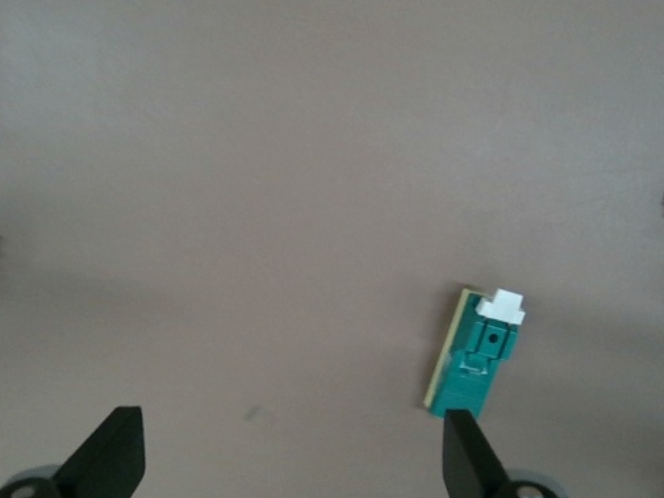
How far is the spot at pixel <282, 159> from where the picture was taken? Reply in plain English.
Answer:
The camera is 0.456 metres from the spot at pixel <282, 159>.
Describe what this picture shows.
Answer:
A small teal object with a white piece at one end and a pale yellowish strip along its side sits on a plain greyish-beige surface, with dark gripper fingers at the bottom of the view.
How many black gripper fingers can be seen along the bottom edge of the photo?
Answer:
Two black gripper fingers are visible.
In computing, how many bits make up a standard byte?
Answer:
Eight bits
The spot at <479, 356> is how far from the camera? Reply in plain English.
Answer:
I'd say 0.465 metres.
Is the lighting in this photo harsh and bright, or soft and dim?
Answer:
The lighting is soft and rather dim.
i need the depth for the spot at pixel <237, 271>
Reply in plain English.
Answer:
It's roughly 0.468 metres from the lens.
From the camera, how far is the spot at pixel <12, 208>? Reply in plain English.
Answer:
The spot at pixel <12, 208> sits about 0.444 metres away.
